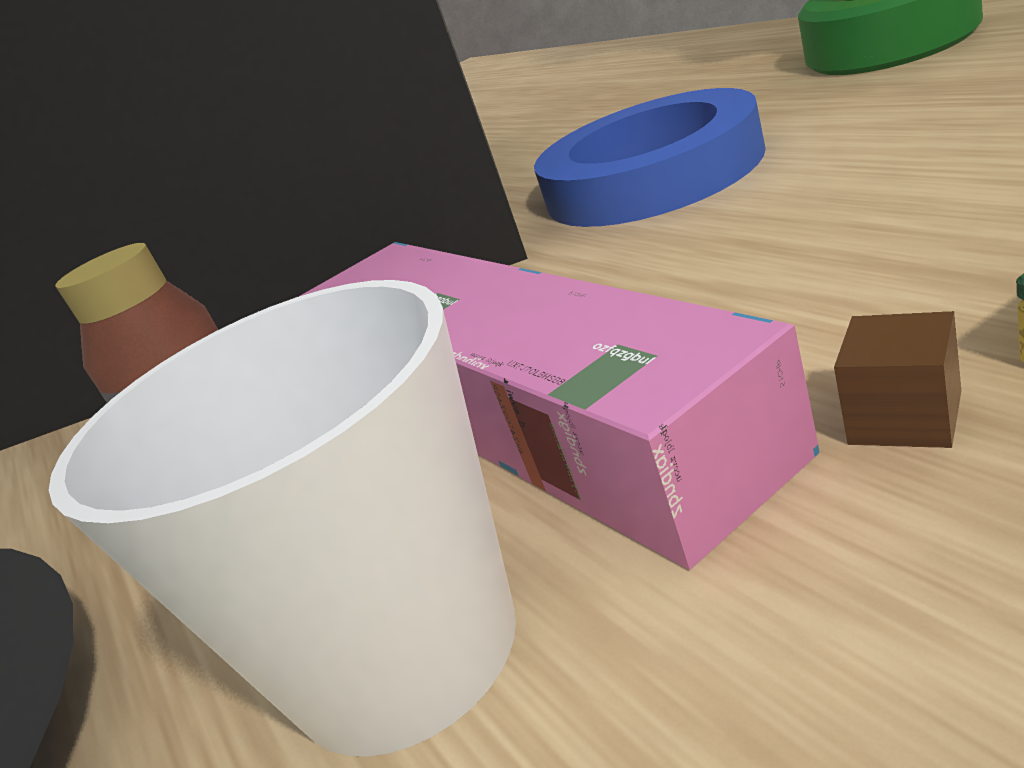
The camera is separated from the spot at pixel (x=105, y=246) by 15in.
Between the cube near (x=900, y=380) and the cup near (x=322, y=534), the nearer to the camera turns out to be the cup.
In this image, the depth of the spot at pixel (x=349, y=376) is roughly 8in.
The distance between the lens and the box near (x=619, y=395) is 8in.
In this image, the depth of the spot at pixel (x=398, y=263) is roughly 13in.
